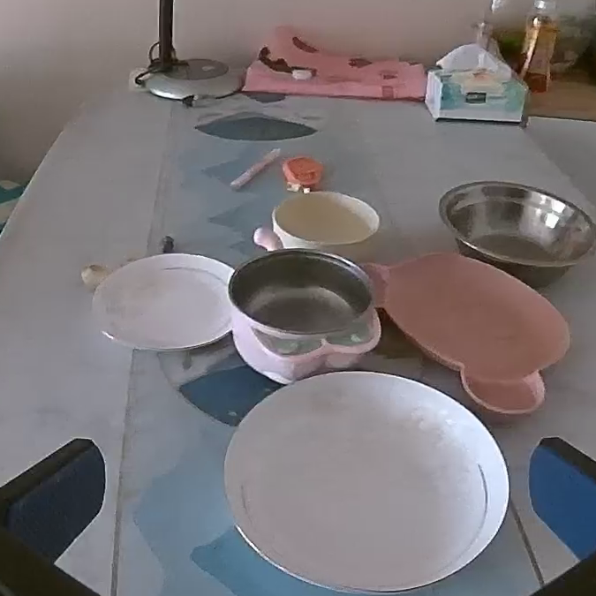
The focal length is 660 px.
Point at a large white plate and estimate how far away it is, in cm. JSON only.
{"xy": [361, 480], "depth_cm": 49.7}
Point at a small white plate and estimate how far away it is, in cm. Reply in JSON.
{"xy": [165, 301], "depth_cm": 66.5}
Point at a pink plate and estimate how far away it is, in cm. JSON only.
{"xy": [474, 317], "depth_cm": 64.9}
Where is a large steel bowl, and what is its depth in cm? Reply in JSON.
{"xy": [533, 234], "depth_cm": 79.2}
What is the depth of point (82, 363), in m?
0.581
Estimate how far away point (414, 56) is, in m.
1.414
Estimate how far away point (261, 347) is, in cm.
52.0
